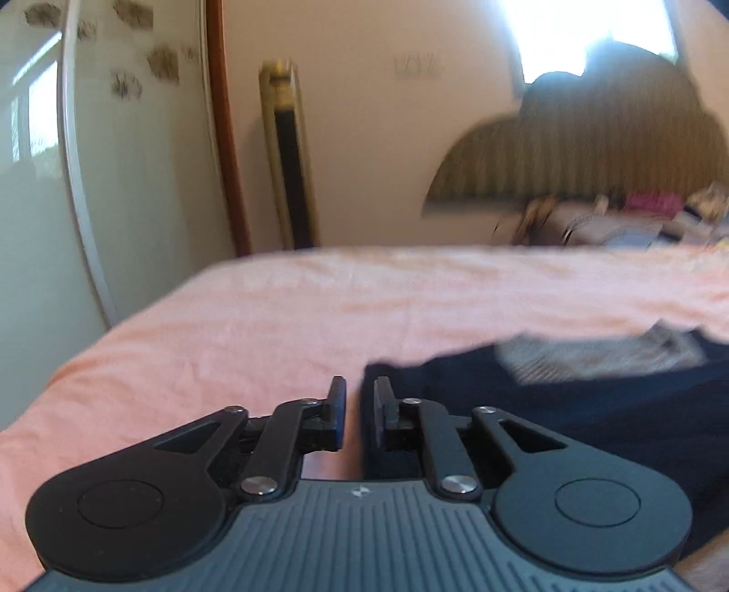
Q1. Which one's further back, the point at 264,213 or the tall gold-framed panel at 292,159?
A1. the point at 264,213

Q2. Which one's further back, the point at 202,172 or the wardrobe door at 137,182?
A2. the point at 202,172

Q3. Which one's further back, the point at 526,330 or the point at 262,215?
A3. the point at 262,215

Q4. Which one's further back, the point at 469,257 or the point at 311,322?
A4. the point at 469,257

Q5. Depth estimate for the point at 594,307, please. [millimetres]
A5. about 305 mm

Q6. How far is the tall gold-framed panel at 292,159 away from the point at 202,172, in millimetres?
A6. about 373 mm

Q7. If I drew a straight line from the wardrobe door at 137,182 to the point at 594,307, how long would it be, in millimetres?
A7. about 1000 mm

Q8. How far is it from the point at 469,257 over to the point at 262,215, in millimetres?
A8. about 998 mm

